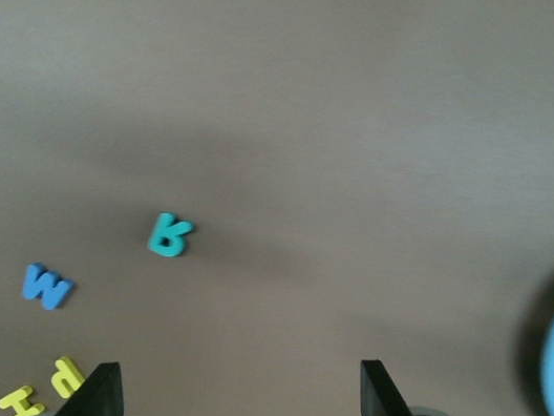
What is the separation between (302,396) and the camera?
348 millimetres

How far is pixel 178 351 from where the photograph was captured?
1.149 feet

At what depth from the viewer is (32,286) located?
342mm

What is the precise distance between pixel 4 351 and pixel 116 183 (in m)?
0.195

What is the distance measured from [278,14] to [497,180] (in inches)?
8.25

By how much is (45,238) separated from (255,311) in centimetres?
19.2

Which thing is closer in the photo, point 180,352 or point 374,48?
point 374,48

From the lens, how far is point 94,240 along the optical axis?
0.342 metres

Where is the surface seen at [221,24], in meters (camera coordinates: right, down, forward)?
(-0.042, -0.140, 0.312)

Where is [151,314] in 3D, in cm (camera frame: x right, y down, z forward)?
(-10.9, 9.2, 34.7)

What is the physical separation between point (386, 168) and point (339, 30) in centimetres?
10.9

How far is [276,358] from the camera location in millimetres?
345

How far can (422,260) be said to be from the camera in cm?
32.6

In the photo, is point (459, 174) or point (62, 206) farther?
point (62, 206)

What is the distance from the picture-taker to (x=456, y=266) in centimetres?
32.4

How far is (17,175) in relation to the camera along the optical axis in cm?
33.9

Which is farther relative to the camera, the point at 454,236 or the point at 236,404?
the point at 236,404

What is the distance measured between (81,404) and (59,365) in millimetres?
285

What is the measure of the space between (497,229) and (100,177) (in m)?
0.323

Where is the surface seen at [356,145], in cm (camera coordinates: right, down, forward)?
(6.1, -4.8, 31.8)

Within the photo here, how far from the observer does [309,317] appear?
33.8 cm
